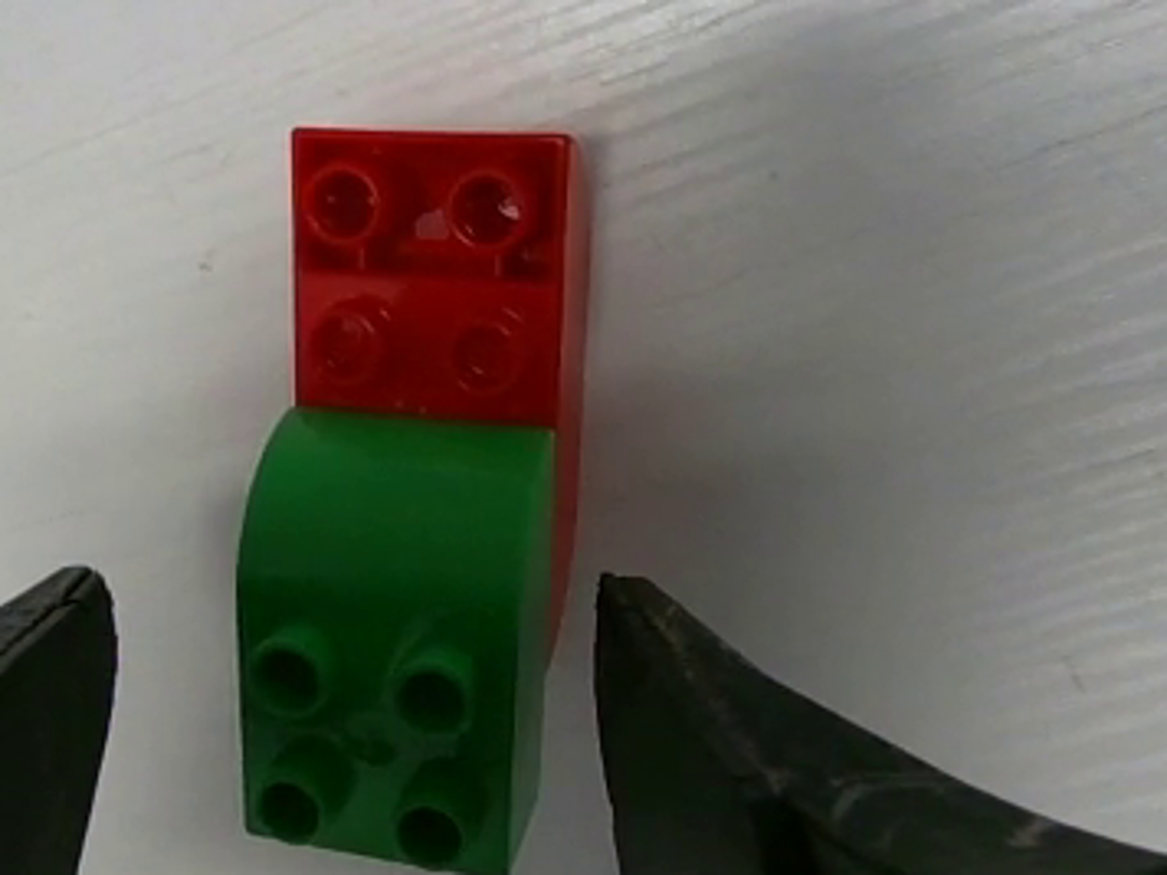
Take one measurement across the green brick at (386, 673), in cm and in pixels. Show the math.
Actual size: about 4.8 cm
Edge pixels: (374, 855), (405, 420)
Apparent size = sqrt((405 - 374)^2 + (855 - 420)^2) = 436 px
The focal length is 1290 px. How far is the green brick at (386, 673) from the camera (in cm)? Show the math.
Distance = focal length * actual size / apparent size = 1290 * 4.8 / 436 = 14.2 cm
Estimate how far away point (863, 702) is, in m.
0.16
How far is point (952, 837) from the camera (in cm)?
7.3
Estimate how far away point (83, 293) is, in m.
0.18
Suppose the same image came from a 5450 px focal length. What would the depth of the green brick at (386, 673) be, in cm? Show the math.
Distance = focal length * actual size / apparent size = 5450 * 4.8 / 436 = 60.0 cm
